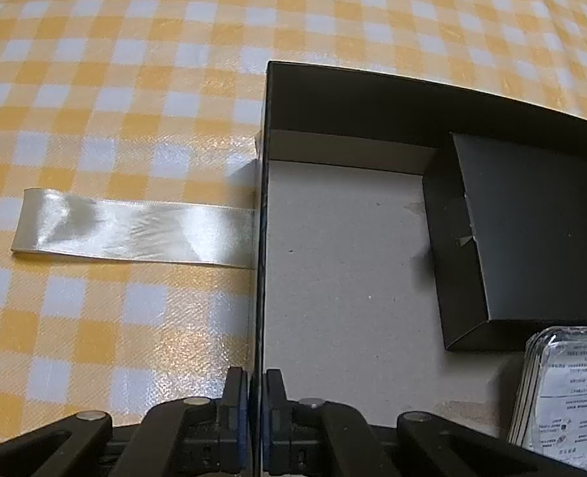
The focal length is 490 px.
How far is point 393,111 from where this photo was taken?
0.224 m

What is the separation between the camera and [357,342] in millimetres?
216

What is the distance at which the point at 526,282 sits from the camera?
196 mm

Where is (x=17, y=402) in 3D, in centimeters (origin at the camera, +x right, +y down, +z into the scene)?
(-12.1, 7.1, 18.1)

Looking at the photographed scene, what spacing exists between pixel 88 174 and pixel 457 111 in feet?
0.615

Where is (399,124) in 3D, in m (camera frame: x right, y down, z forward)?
(0.052, -0.056, 0.231)

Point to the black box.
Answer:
[262, 207]

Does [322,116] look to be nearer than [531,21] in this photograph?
Yes

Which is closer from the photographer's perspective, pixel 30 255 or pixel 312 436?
pixel 312 436

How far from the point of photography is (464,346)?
21.3cm

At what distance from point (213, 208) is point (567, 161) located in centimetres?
19.2

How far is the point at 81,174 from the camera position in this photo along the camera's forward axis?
23.3cm

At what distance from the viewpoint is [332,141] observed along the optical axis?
24.1 cm

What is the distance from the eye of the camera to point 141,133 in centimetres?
24.9

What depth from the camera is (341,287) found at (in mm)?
227

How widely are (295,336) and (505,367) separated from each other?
4.21 inches

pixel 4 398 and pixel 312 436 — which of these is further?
pixel 4 398

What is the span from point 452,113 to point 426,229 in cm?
6.1
